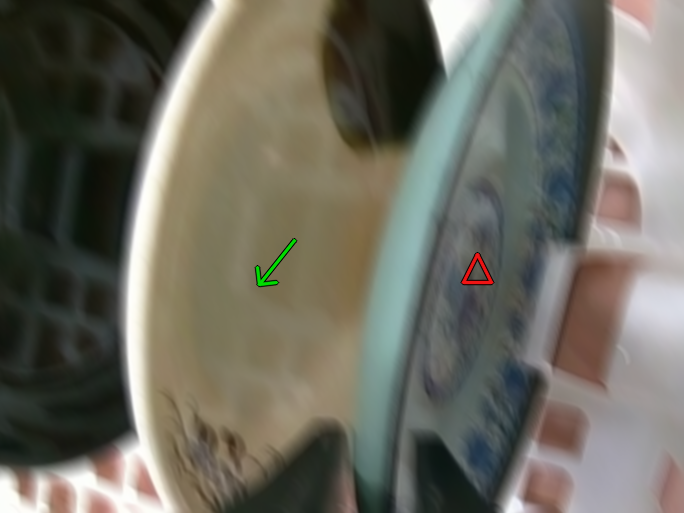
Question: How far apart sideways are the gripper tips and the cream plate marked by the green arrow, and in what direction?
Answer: 2.7cm to the left

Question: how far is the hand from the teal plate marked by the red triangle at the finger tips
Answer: about 5.5cm

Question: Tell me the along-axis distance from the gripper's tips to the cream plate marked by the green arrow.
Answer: about 3.7cm

